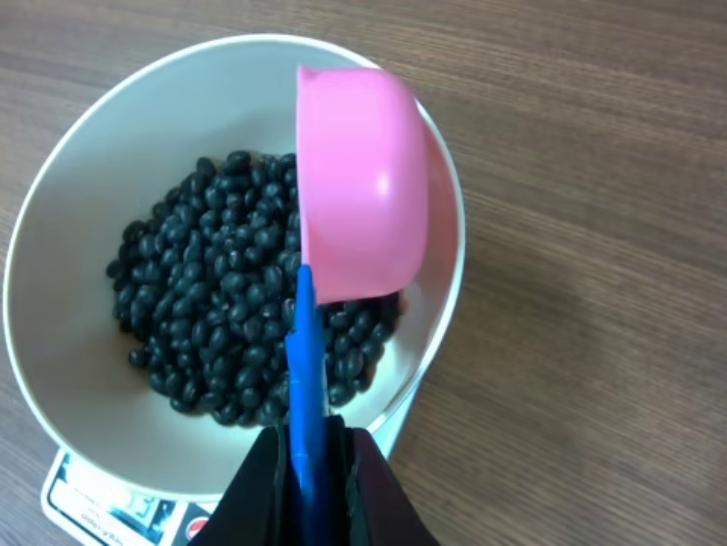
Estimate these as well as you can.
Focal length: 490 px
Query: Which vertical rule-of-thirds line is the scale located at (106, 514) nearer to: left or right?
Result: left
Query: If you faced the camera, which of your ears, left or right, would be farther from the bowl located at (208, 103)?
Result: left
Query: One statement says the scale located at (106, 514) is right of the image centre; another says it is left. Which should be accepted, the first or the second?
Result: the second
